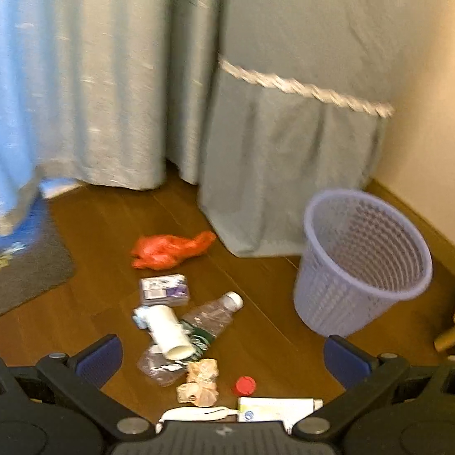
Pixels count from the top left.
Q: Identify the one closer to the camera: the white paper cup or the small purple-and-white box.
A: the white paper cup
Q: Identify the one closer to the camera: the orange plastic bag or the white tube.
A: the white tube
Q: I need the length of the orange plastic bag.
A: 0.164 meters
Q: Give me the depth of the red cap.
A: 0.485 meters
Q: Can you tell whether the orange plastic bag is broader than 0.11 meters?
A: no
